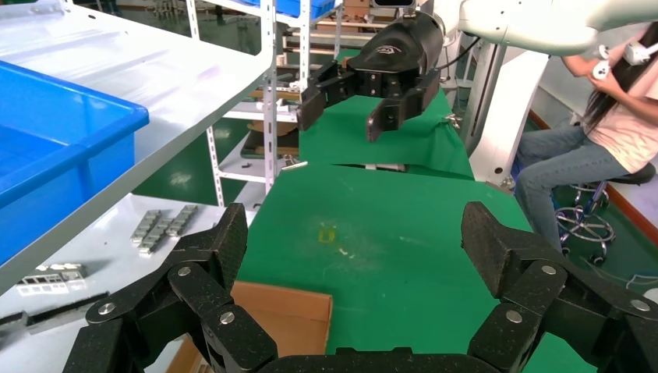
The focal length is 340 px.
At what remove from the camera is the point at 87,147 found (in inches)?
10.90

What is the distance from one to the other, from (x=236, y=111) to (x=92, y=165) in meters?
1.309

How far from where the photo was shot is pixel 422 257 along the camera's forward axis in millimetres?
653

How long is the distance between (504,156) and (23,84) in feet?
6.696

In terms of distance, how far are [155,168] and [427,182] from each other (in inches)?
26.55

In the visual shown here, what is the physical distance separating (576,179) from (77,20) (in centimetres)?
197.2

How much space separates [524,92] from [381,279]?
1.572 meters

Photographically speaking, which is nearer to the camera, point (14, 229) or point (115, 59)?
point (14, 229)

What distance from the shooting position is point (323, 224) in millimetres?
723

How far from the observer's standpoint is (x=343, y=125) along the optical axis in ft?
4.537

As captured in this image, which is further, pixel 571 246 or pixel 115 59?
pixel 571 246

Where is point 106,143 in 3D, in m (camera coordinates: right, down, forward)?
(-0.195, -0.037, 0.295)

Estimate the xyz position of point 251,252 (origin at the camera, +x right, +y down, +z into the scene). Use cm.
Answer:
(-14.8, 12.6, 64.6)

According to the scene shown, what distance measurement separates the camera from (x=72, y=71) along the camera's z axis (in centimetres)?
51.7

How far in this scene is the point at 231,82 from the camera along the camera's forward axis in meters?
0.622

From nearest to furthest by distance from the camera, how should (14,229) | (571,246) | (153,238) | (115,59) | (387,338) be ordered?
(14,229)
(387,338)
(115,59)
(153,238)
(571,246)

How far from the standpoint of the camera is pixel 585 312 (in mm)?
94

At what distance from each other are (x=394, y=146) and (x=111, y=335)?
4.490 feet

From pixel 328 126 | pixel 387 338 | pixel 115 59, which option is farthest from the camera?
pixel 328 126

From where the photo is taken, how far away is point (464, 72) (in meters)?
4.705

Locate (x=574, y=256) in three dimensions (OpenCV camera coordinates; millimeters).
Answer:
(1377, 391, 1872)

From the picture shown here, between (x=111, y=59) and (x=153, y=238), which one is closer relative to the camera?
(x=111, y=59)

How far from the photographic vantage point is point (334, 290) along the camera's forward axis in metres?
0.578
